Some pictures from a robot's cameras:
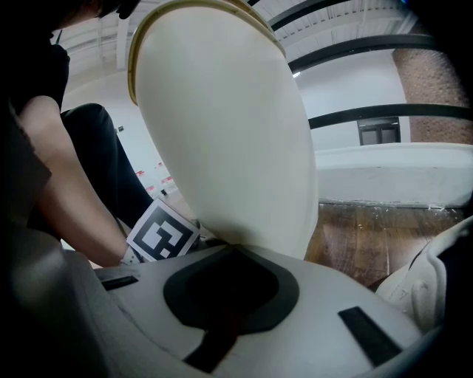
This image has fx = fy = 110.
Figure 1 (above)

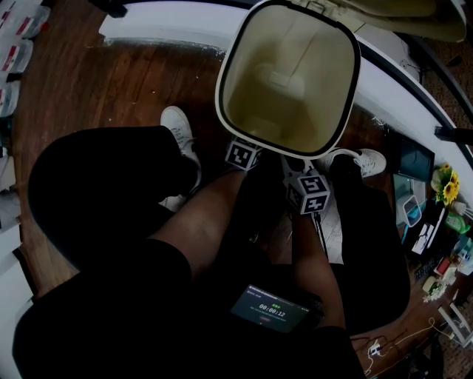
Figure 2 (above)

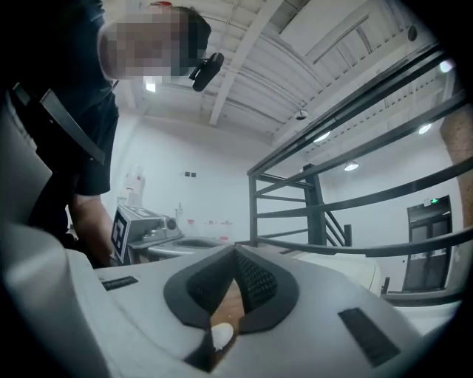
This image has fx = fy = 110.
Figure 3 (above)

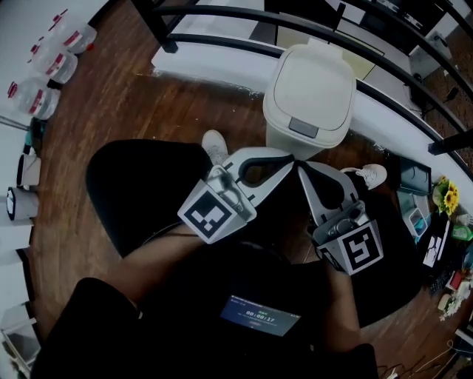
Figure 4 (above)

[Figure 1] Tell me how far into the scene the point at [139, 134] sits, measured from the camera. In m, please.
~1.52 metres
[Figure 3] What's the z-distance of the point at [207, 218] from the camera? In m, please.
~2.11 metres
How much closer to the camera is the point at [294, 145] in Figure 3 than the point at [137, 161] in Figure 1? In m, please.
0.93 metres
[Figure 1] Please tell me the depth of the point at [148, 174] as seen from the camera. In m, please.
~1.61 metres
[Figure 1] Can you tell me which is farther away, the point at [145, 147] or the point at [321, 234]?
the point at [145, 147]
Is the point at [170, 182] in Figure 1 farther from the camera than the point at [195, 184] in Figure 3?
no
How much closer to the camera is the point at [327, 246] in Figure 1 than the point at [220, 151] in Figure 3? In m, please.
2.49 metres
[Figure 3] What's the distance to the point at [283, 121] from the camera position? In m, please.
~2.82 metres
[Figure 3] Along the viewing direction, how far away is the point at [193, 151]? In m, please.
~2.41 metres
